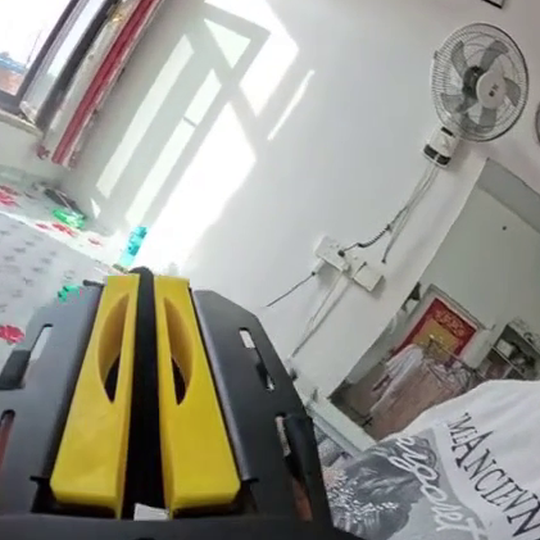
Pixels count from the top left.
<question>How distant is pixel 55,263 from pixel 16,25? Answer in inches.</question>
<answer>68.7</answer>
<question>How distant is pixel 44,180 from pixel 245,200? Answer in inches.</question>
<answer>58.2</answer>
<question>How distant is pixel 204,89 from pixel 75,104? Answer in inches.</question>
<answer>33.9</answer>
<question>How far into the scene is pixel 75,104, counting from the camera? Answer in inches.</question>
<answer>77.5</answer>
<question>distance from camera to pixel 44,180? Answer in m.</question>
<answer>2.162</answer>
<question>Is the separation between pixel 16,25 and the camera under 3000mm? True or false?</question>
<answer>true</answer>
